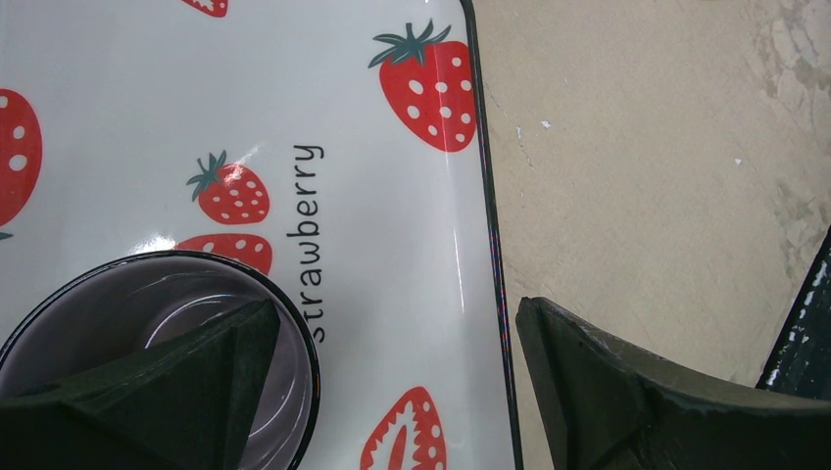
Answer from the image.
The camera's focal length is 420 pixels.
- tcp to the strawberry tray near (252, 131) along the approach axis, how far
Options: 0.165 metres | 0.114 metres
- 0.114 metres
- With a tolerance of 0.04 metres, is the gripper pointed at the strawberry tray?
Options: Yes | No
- No
